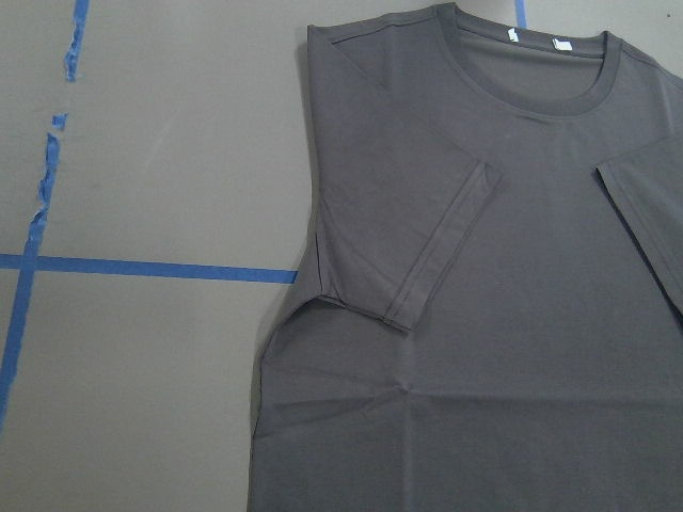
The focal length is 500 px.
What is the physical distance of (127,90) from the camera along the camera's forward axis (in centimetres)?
38.6

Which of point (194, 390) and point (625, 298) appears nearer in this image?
point (194, 390)

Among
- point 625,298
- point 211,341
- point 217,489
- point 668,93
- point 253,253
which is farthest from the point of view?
point 668,93

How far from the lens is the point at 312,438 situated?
0.340 meters

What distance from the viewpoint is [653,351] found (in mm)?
414

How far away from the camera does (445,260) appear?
399 millimetres

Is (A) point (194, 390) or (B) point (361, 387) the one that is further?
(B) point (361, 387)

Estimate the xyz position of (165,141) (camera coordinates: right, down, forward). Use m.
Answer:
(-0.135, -0.090, 0.380)

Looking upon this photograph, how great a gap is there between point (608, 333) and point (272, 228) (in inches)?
11.37

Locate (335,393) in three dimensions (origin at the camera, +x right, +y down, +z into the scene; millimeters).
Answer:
(-5, 95, 351)

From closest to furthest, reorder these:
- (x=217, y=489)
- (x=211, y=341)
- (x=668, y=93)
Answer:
1. (x=217, y=489)
2. (x=211, y=341)
3. (x=668, y=93)

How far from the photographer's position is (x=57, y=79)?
0.377m

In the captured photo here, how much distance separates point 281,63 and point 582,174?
28.7 cm

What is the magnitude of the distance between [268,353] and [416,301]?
0.393ft

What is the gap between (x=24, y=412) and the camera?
30.9 centimetres

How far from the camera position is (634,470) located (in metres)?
0.381

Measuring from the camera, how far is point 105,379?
32.4 centimetres

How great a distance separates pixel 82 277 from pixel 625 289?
0.431m

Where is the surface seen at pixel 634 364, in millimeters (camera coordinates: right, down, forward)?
(240, 87, 407)

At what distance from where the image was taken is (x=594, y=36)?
0.512 m

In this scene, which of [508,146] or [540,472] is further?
[508,146]

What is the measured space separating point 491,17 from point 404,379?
36.4 centimetres

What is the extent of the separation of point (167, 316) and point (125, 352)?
0.035 metres
